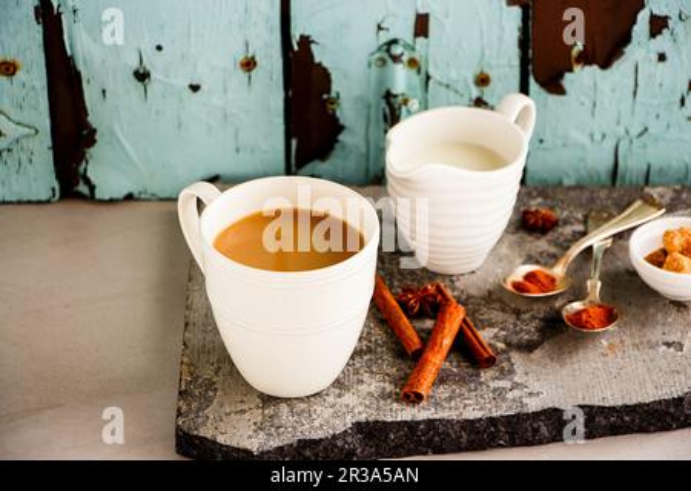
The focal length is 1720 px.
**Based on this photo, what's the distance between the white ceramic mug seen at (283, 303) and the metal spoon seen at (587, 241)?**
about 216 mm

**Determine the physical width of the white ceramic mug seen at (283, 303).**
about 84 mm

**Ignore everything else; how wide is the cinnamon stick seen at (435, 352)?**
about 11 mm

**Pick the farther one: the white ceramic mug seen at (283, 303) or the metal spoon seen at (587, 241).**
the metal spoon

